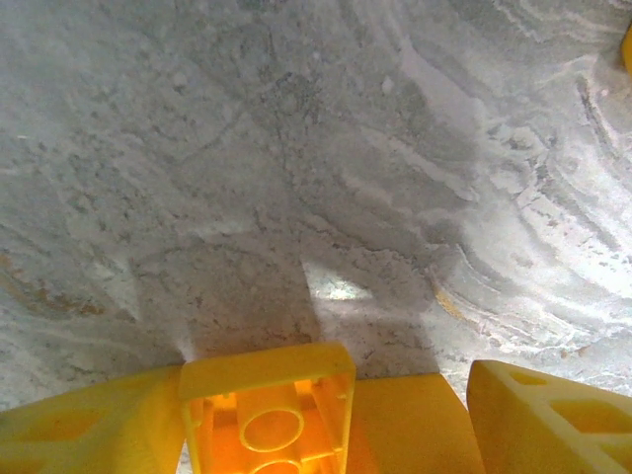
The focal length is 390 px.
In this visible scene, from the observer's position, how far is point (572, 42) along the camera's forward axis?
0.260 feet

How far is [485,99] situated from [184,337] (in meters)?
0.083

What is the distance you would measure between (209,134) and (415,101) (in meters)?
0.040

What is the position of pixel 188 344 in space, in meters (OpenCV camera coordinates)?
(-0.030, 0.024, 0.088)

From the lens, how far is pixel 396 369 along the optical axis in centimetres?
11.0

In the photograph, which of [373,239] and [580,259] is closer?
[373,239]

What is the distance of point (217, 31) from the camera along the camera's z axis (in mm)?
63

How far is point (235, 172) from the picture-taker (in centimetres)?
7.3

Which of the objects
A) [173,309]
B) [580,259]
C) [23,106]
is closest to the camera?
[23,106]

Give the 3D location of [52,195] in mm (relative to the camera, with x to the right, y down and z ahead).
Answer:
(-47, -7, 67)

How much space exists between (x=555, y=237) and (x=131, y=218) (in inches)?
4.06

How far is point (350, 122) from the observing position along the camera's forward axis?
0.075m

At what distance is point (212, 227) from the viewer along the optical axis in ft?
0.253

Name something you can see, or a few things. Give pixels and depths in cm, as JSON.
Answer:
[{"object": "table", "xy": [296, 148], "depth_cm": 7.5}, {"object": "orange-yellow brick", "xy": [267, 415], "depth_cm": 8.4}]

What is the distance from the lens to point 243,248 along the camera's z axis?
0.081 metres

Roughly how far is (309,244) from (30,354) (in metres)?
0.062

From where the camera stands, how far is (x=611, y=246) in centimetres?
11.0

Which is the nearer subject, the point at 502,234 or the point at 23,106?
the point at 23,106
